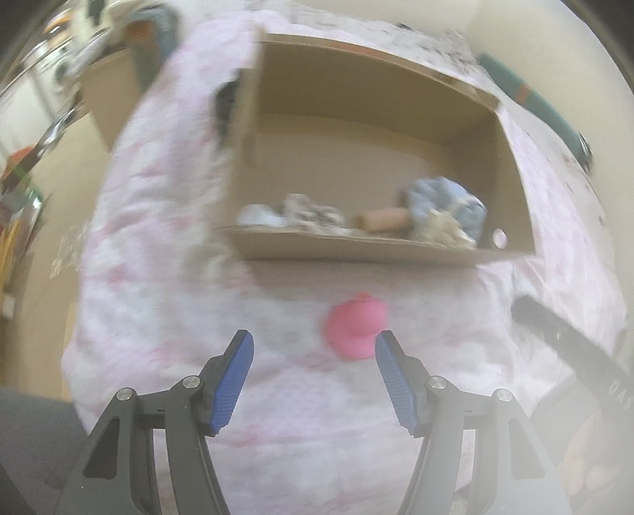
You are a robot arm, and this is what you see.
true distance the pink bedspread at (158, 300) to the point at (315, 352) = 5.4 in
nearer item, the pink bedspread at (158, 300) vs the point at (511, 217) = the pink bedspread at (158, 300)
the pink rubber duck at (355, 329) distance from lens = 6.8 in
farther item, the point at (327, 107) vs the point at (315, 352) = the point at (327, 107)
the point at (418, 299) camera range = 8.3 in
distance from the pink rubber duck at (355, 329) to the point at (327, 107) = 9.4 in
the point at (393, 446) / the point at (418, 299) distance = 5.3 in
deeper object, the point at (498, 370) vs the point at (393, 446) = the point at (498, 370)
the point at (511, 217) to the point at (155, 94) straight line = 21.2 in
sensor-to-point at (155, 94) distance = 10.2 in
